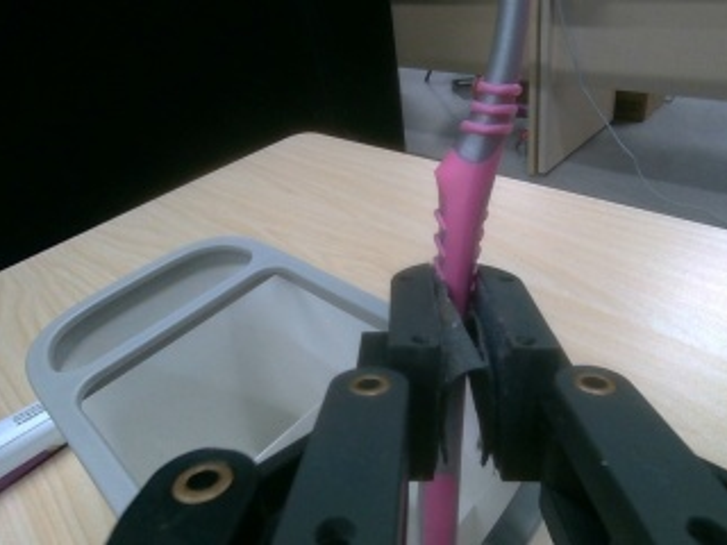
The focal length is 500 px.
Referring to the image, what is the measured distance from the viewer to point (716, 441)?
0.201m

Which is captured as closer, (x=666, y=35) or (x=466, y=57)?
(x=666, y=35)

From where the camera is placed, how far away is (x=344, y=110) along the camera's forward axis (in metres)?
1.352

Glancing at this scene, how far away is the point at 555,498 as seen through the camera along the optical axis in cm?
6.8

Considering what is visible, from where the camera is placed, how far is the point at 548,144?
160.5cm

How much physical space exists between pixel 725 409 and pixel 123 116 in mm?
970

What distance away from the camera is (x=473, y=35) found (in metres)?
1.583

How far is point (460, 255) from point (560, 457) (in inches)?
1.58

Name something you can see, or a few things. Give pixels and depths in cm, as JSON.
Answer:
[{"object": "pink-and-grey toothbrush", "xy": [466, 214], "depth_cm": 9.1}]

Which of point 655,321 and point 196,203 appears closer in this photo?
point 655,321

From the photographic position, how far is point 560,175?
1.662 metres

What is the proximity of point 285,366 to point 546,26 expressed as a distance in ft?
4.938

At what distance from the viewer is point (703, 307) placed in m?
0.261

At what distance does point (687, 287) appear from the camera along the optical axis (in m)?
0.276

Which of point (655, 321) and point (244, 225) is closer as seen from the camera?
point (655, 321)

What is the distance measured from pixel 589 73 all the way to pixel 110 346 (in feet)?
5.218

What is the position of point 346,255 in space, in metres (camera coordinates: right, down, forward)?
(-0.012, -0.013, 0.368)

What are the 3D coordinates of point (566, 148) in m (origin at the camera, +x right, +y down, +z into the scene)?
(0.725, -0.441, 1.698)
